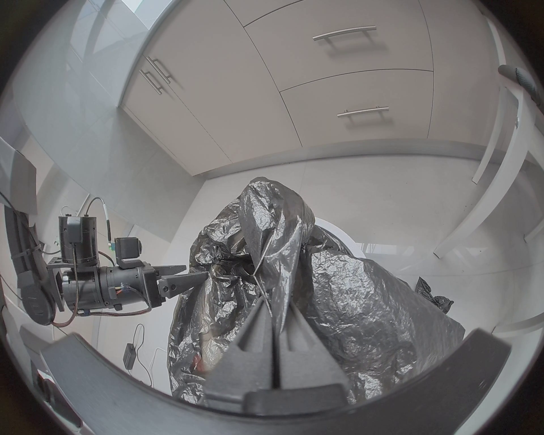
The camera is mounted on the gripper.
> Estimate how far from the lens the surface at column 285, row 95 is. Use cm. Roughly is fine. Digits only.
37
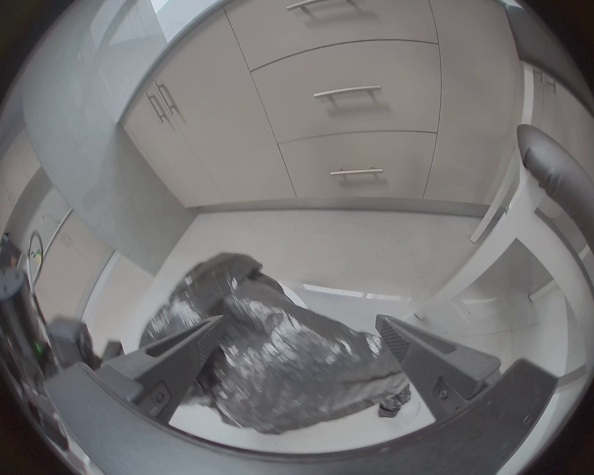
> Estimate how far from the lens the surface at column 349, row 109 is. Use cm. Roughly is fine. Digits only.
32
